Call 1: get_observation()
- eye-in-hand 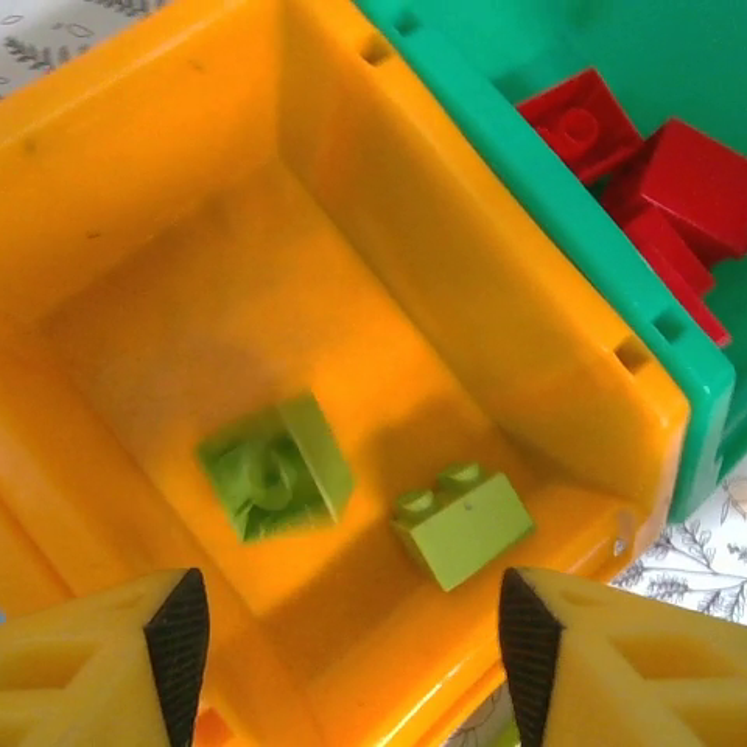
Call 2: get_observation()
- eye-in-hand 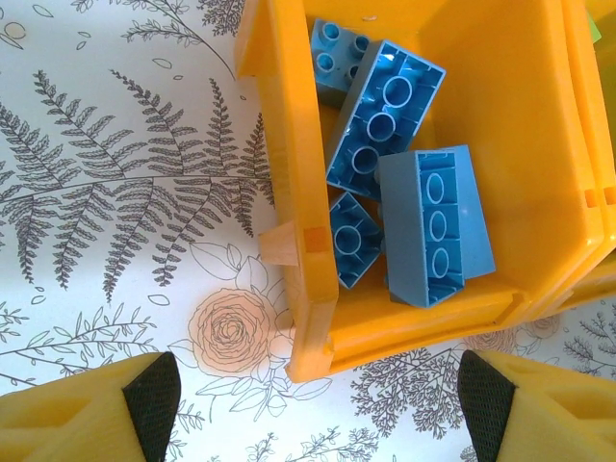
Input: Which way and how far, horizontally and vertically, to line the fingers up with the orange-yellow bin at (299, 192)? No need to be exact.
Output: You'd go 1 centimeter to the left and 3 centimeters up.
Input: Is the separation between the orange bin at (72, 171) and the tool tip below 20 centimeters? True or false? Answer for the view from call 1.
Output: True.
